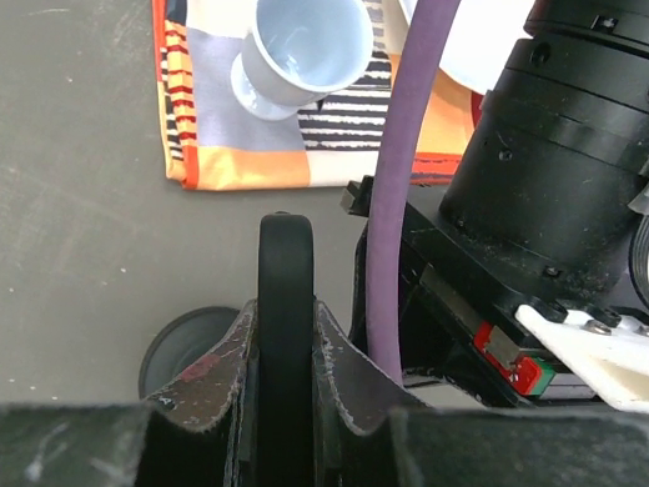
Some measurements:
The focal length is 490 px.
What distance separates the surface at x=539, y=296 from the surface at x=352, y=113?
a: 15.5 cm
b: 74.4 cm
c: 33.9 cm
d: 7.1 cm
c
What distance separates the surface at x=275, y=306 from the surface at x=479, y=59?
a: 27.3 cm
b: 69.2 cm
c: 110.0 cm
d: 43.5 cm
d
What distance separates the surface at x=467, y=241 from the surface at x=59, y=174?
a: 47.4 cm
b: 30.6 cm
c: 19.8 cm
b
Distance from camera to the surface at x=479, y=59 minus distance to the surface at x=275, y=306: what is it?
a: 35.7 cm
b: 19.5 cm
c: 10.6 cm
a
Depth check: which is nearer the camera, the surface at x=467, y=241 or the surface at x=14, y=266?
a: the surface at x=467, y=241
b: the surface at x=14, y=266
a
Seen from the camera, which is farther off, the surface at x=352, y=113 or the surface at x=59, y=174?
a: the surface at x=352, y=113
b: the surface at x=59, y=174
a
How far off is the surface at x=539, y=296 from whoever took this picture?
a: 8.3 cm
b: 11.8 cm
b
